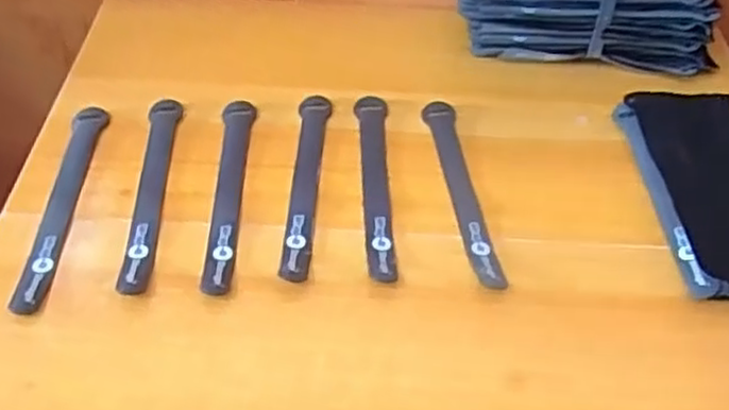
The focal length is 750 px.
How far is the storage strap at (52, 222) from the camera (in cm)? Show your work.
Opposite edges: (96, 107), (22, 314)
True size: about 15.7 cm
Size in the image = sqrt((96 - 22)^2 + (314 - 107)^2) = 220 px
Distance from the camera = focal length * true size / size in the image = 750 * 15.7 / 220 = 53.5 cm
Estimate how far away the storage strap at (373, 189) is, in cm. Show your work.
Opposite edges: (369, 96), (381, 281)
True size: about 14.0 cm
Size in the image = sqrt((381 - 369)^2 + (281 - 96)^2) = 185 px
Distance from the camera = focal length * true size / size in the image = 750 * 14.0 / 185 = 56.8 cm
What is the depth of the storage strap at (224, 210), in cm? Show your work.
Opposite edges: (241, 101), (213, 295)
True size: about 14.4 cm
Size in the image = sqrt((241 - 213)^2 + (295 - 101)^2) = 196 px
Distance from the camera = focal length * true size / size in the image = 750 * 14.4 / 196 = 55.1 cm
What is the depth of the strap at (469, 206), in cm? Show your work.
Opposite edges: (434, 102), (495, 289)
True size: about 14.8 cm
Size in the image = sqrt((495 - 434)^2 + (289 - 102)^2) = 197 px
Distance from the camera = focal length * true size / size in the image = 750 * 14.8 / 197 = 56.3 cm
